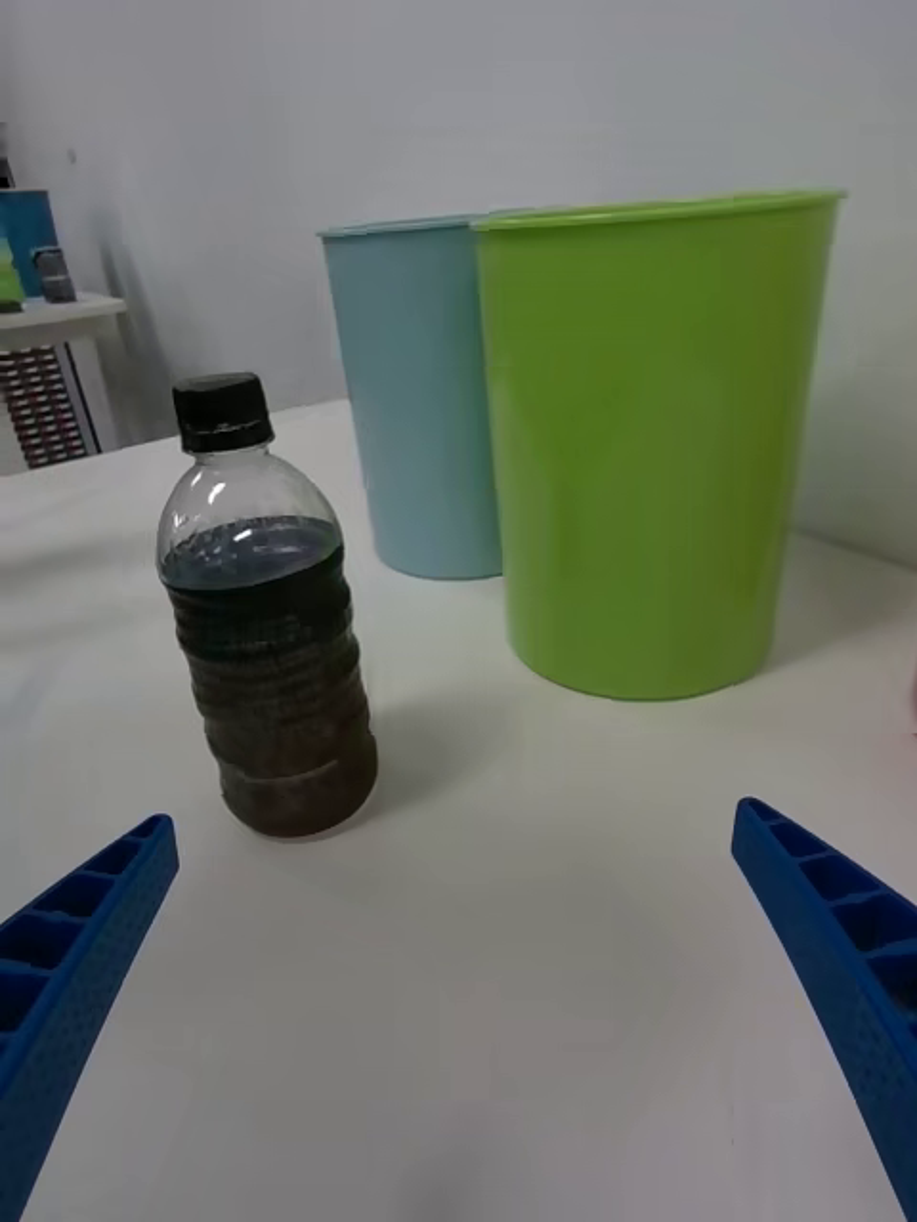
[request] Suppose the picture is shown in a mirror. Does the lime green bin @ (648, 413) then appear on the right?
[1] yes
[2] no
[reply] 2
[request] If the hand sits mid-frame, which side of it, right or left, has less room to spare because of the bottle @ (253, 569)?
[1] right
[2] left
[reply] 2
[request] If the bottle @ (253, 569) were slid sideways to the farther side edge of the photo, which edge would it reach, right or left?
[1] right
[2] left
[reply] 1
